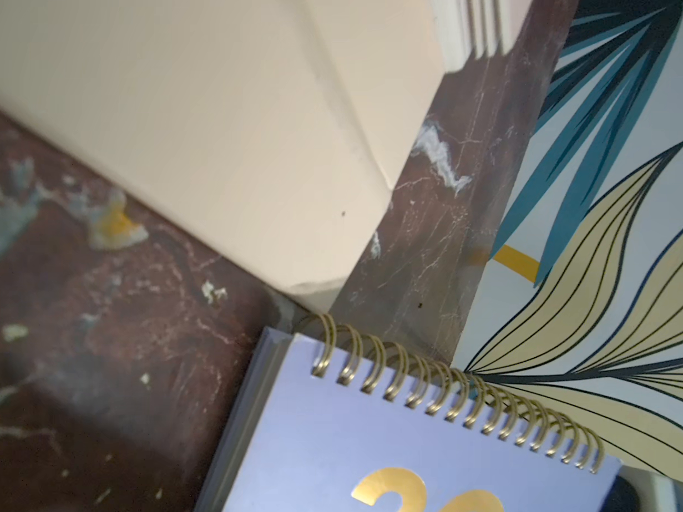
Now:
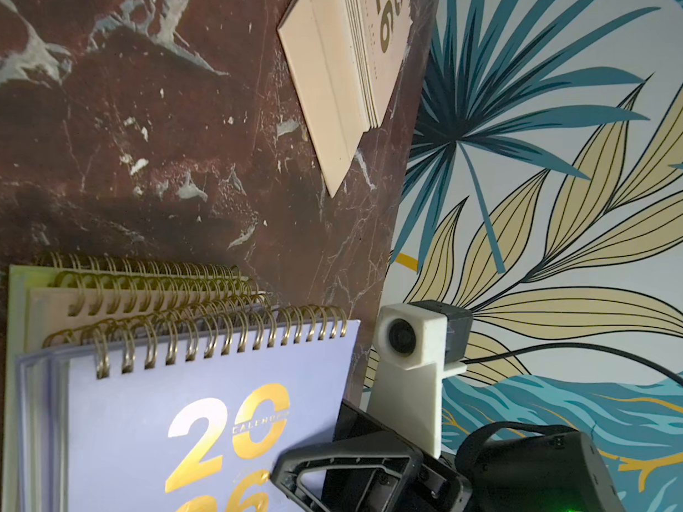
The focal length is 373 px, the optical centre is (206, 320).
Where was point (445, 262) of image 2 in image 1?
[598, 277]
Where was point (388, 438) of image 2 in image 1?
moved
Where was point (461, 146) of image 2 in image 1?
out of view
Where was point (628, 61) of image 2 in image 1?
out of view
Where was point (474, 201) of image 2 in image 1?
out of view
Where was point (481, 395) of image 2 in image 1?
hidden
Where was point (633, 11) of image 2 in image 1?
out of view
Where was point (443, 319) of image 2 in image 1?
moved
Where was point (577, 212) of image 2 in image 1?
out of view
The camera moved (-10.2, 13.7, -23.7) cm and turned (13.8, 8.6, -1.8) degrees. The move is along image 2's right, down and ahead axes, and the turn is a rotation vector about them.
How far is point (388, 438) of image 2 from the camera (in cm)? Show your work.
Match in image 1: it moved, so can't triangulate
Depth by eye: about 21.4 cm
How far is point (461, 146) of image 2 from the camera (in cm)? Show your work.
Match in image 1: out of view, so can't triangulate
Depth by eye: about 56.1 cm
